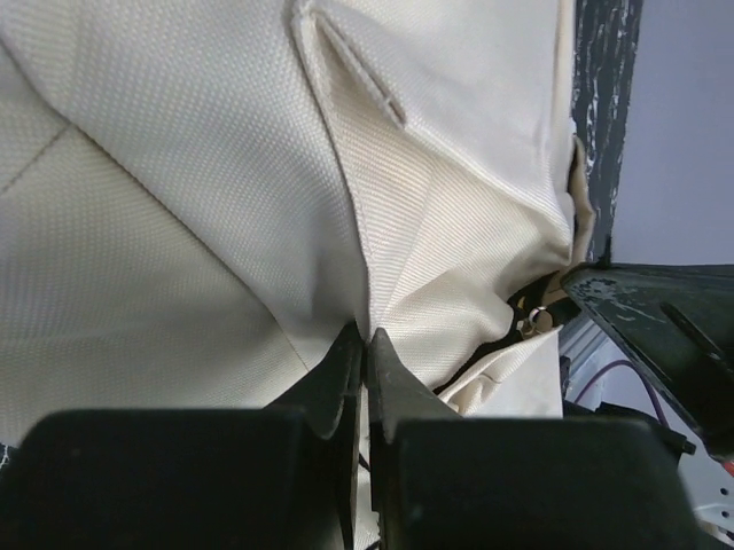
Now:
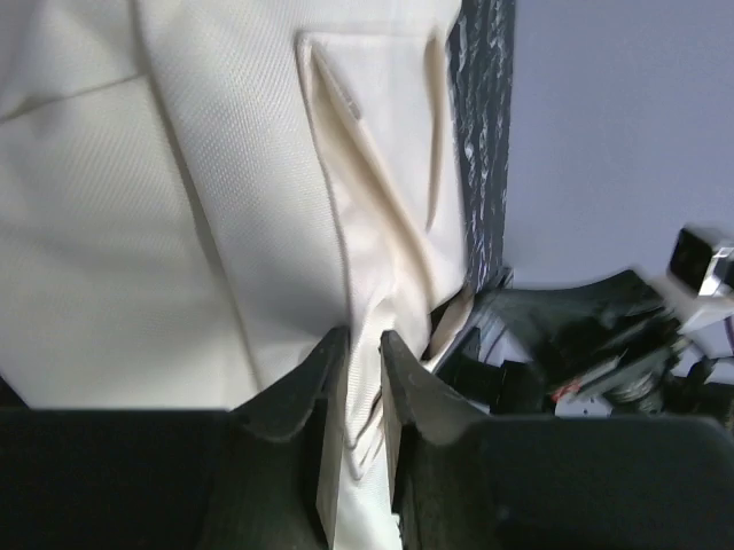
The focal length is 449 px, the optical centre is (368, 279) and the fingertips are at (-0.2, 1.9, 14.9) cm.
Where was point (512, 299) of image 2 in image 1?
[628, 280]
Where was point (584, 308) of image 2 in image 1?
out of view
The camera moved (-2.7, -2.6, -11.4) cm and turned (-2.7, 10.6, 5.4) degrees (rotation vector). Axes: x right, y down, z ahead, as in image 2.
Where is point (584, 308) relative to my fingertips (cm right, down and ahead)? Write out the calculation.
In image 1: out of view, so can't triangulate
Estimated depth: about 30.7 cm
Right of the camera = (x - centre x) * depth / focal length = (584 - 368) * 30.7 / 449 = 14.8 cm
Down from the camera = (y - centre y) * depth / focal length = (308 - 279) * 30.7 / 449 = 2.0 cm
Offset = (right, down, depth) - fingertips = (14.8, 2.0, 30.7) - (-0.2, 1.9, 14.9) = (15.0, 0.1, 15.8) cm
Would closing now pinch that exact spot? no
